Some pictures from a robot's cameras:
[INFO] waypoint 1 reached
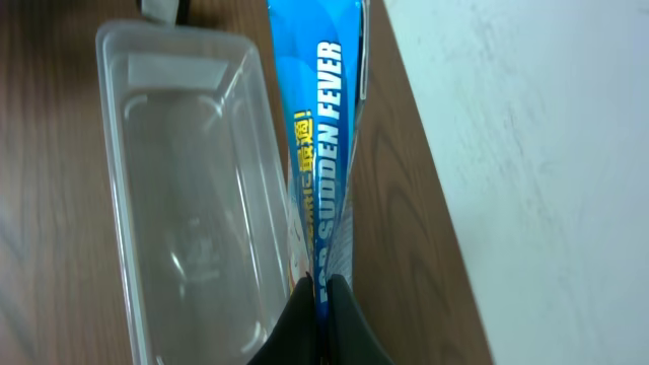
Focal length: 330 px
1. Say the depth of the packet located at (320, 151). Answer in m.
approx. 0.086 m
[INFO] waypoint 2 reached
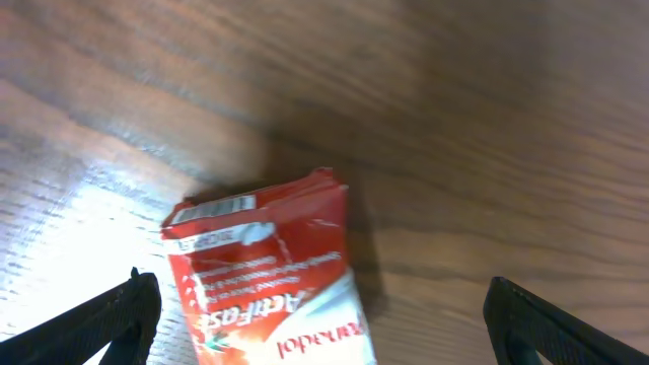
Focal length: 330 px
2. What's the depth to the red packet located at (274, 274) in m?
approx. 0.120 m
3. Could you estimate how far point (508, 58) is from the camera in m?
approx. 0.162 m
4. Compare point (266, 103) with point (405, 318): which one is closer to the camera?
point (266, 103)
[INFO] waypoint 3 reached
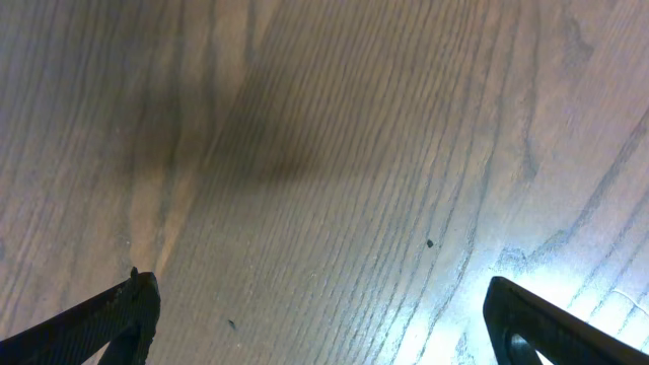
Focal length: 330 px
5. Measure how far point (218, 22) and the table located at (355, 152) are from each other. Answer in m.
approx. 0.114 m
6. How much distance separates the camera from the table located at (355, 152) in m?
approx. 0.194 m
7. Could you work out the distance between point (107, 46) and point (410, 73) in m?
approx. 0.185 m
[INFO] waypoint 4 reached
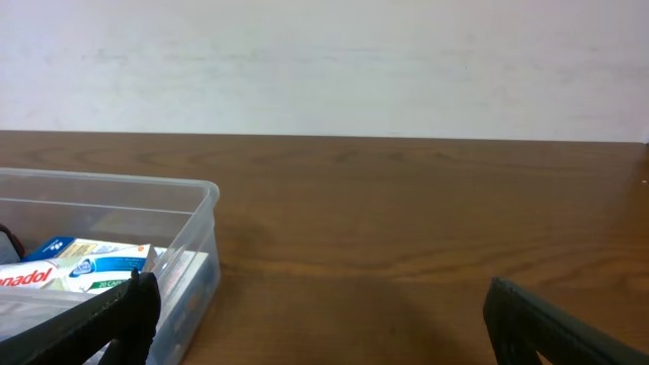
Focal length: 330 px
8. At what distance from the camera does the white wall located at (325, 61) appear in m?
approx. 0.545 m
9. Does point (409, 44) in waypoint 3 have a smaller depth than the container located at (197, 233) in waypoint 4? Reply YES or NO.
YES
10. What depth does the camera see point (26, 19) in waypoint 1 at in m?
approx. 0.313 m
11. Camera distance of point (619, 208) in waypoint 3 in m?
approx. 0.187 m
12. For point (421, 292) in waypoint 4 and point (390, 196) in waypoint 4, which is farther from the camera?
point (390, 196) in waypoint 4
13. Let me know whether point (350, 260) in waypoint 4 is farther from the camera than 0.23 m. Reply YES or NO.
YES
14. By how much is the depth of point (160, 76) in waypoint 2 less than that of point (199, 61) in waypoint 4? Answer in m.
0.418 m
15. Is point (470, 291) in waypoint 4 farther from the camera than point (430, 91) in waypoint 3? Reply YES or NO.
YES
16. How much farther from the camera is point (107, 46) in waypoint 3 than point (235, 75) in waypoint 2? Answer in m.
0.061 m
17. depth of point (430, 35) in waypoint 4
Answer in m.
approx. 0.519 m
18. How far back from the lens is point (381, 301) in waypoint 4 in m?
approx. 0.297 m
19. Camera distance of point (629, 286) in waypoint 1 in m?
approx. 0.354 m
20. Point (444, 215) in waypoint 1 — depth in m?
approx. 0.524 m
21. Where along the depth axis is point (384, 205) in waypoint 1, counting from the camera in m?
approx. 0.472 m
